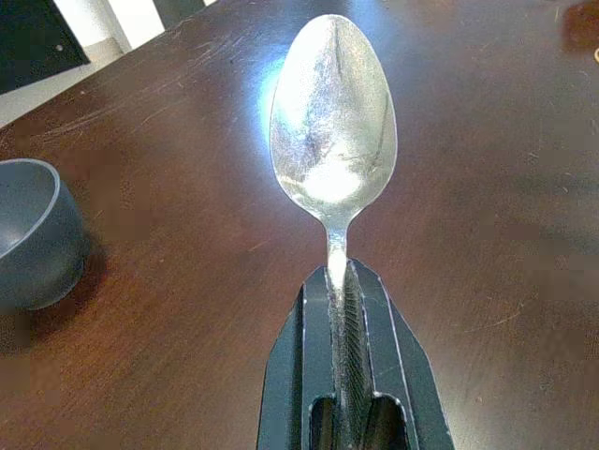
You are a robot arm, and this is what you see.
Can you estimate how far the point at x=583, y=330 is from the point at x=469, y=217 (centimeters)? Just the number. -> 7.3
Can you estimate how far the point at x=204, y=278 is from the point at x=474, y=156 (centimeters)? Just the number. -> 18.0
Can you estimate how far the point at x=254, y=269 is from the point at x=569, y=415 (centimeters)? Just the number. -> 15.2
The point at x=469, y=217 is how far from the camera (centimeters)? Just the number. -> 20.8
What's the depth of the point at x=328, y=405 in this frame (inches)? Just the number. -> 2.6
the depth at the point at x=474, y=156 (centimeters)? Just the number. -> 23.8
